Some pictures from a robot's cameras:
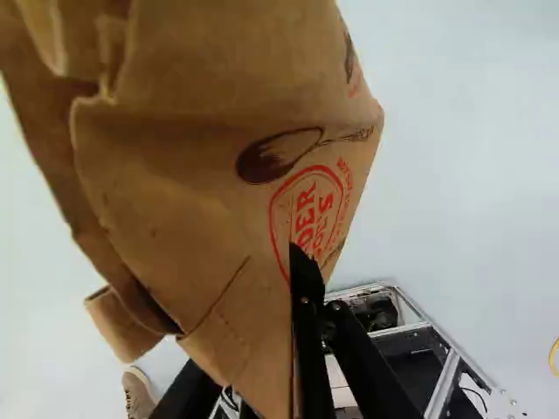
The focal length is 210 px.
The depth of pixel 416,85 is 755 mm.
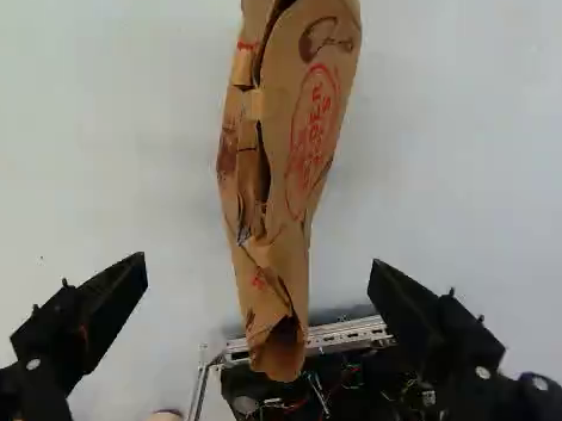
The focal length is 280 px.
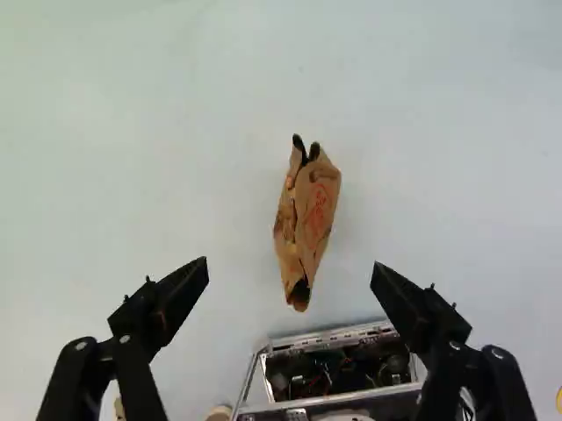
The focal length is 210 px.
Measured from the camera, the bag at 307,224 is 538 mm away.
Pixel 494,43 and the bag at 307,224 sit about 939 mm from each other.
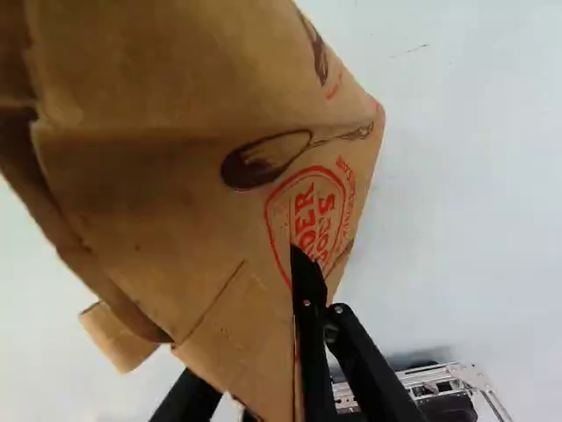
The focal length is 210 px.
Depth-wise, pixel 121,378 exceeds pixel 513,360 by 95 mm.
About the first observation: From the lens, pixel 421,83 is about 753 mm away.
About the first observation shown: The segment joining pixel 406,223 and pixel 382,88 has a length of 514 mm.
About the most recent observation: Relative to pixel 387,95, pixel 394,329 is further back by 171 mm.
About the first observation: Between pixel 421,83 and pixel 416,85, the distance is 21 mm.
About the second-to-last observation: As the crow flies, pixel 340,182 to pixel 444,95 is 465 mm.
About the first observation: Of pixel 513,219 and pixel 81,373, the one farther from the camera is pixel 81,373.
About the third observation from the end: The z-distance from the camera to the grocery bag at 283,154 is 245 mm.
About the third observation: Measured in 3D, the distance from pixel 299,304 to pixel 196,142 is 682 mm.
